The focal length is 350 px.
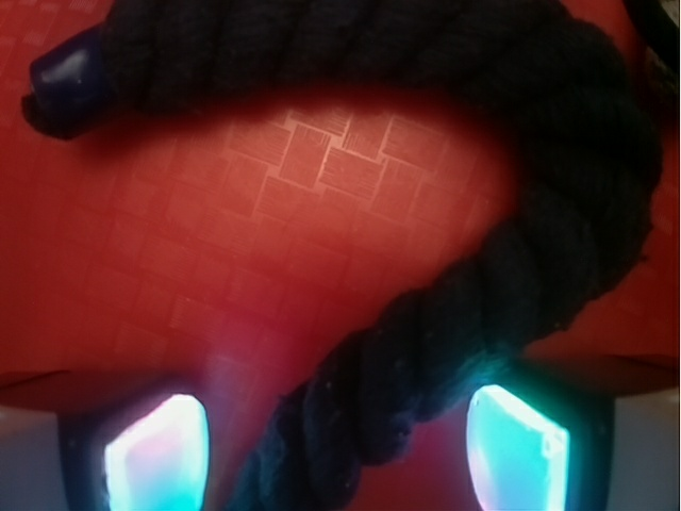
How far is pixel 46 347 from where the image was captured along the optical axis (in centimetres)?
6.2

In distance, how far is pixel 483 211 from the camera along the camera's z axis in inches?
2.40

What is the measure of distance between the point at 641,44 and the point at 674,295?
49 millimetres

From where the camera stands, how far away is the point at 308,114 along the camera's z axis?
6.1cm

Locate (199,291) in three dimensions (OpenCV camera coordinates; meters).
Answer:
(-0.022, 0.005, 0.062)

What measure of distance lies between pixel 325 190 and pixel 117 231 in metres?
0.038

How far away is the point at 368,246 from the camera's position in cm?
6.1

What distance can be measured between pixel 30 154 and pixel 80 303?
0.030 metres

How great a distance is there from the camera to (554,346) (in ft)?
0.203

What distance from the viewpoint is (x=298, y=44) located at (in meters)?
0.051

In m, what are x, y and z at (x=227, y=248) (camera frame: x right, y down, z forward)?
(-0.017, -0.002, 0.061)

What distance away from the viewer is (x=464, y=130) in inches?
2.38

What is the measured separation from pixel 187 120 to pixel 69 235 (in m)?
0.030

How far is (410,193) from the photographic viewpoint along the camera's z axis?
0.200ft

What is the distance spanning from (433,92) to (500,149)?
1.6 cm

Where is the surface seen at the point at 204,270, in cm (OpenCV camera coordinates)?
(-2.1, 0.2, 6.2)

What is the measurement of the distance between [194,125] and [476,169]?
0.165ft

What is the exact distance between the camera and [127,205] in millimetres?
61
